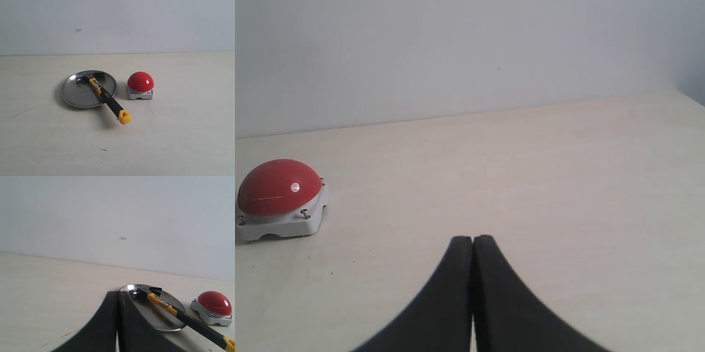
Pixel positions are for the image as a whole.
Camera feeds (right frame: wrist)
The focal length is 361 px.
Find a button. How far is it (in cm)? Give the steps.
Location: (276, 186)
Edges: (277, 159), (285, 237)
Size in pixels = √((285 − 277)² + (237 − 159)²) = 78 px
Real size ≈ 9.3 cm
Depth = focal length × real size ÷ size in pixels = 361 × 9.3 ÷ 78 = 43.0 cm
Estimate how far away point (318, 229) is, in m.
0.433
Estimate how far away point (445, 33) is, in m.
0.595
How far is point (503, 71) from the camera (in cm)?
64.0
